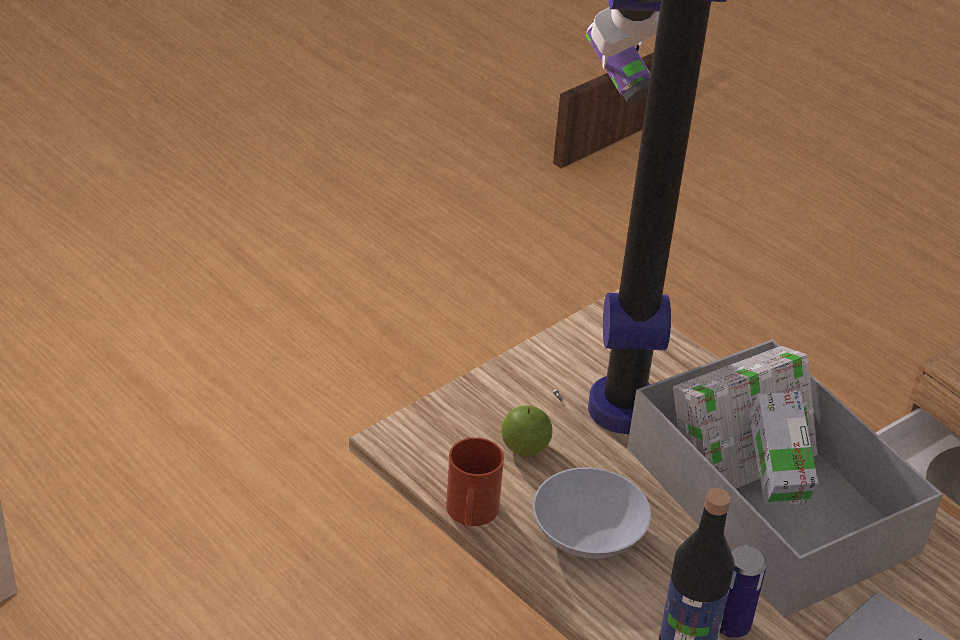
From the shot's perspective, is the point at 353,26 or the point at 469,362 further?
the point at 353,26

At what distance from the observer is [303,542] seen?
11.278 ft

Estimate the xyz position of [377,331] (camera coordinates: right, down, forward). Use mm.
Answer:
(-256, 29, 3999)

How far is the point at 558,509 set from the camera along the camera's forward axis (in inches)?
91.84

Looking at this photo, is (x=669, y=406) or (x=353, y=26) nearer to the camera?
(x=669, y=406)

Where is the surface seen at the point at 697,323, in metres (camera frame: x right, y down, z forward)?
(0.556, 0.009, 4.098)

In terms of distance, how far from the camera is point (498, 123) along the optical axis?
478.2cm

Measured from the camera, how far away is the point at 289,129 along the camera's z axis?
4.691 metres

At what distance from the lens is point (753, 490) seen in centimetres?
239.9

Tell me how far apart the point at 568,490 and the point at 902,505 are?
0.485m

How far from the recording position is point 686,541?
2025 mm

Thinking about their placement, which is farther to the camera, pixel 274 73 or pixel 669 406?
pixel 274 73

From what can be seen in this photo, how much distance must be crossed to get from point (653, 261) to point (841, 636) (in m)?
0.581

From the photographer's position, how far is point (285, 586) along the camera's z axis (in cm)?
333.9

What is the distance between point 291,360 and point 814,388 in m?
1.755

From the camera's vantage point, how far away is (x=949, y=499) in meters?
3.153

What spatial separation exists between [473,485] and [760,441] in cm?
41.5
